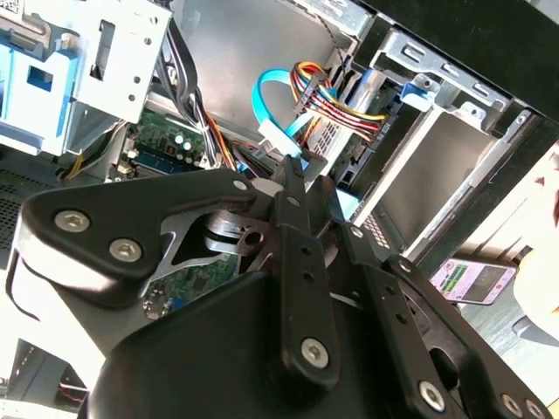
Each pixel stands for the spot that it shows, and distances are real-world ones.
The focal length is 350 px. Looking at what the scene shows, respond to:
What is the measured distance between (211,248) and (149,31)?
118mm

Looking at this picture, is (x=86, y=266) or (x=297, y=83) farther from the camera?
(x=297, y=83)

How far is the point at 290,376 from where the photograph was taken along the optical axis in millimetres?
60

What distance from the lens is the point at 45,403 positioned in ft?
1.006

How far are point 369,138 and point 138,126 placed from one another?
0.234 m

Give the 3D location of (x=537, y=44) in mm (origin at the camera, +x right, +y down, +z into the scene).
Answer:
(127, -80, 168)

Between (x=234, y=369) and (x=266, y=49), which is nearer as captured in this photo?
(x=234, y=369)

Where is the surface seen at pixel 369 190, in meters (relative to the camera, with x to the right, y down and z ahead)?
(0.060, -0.011, 0.229)

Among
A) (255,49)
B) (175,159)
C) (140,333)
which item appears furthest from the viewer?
(175,159)

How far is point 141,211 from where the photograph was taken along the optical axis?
0.270 feet

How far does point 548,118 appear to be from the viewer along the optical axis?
0.188 m

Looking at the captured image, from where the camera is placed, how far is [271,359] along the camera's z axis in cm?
6.5

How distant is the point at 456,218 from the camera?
22.0 cm

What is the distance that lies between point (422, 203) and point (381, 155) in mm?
89

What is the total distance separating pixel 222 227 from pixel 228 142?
198 mm

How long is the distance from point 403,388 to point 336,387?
0.013 m

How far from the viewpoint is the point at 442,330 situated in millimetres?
101

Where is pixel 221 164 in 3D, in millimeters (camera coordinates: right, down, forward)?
(-56, -42, 337)

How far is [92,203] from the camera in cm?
7.7

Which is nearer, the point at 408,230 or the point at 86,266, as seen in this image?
the point at 86,266

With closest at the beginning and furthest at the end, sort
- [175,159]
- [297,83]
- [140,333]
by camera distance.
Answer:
[140,333] → [297,83] → [175,159]

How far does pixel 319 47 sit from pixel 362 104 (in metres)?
0.145

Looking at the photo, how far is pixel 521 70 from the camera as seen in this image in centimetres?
17.4
